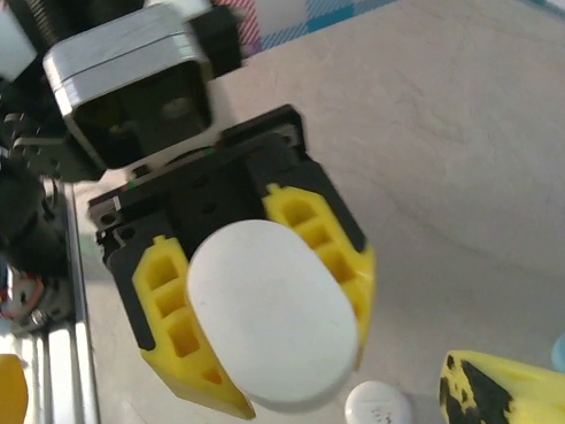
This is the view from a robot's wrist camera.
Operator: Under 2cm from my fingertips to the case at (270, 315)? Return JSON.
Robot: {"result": false}
